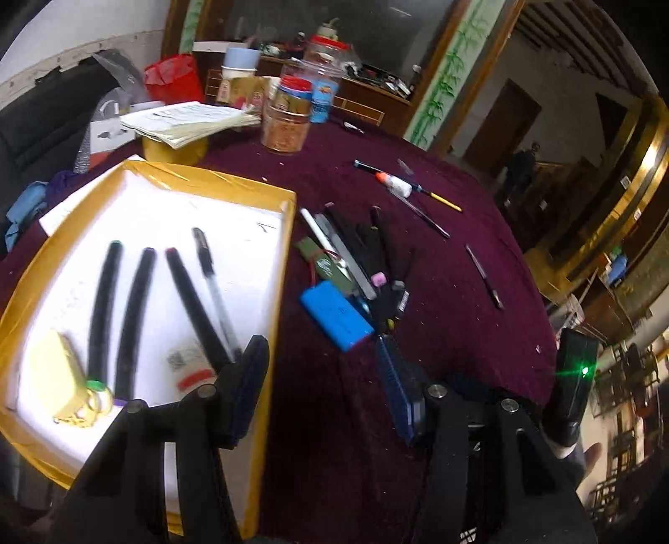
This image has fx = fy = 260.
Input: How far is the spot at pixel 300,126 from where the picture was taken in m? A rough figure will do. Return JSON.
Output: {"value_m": 0.38}
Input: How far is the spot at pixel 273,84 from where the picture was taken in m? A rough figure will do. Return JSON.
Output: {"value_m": 0.39}
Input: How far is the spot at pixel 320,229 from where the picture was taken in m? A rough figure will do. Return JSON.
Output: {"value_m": 0.29}
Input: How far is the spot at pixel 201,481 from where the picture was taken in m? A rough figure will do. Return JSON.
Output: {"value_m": 0.04}
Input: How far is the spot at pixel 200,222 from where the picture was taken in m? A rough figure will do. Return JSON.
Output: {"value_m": 0.25}
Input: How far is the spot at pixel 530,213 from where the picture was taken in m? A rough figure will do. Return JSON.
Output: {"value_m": 2.46}
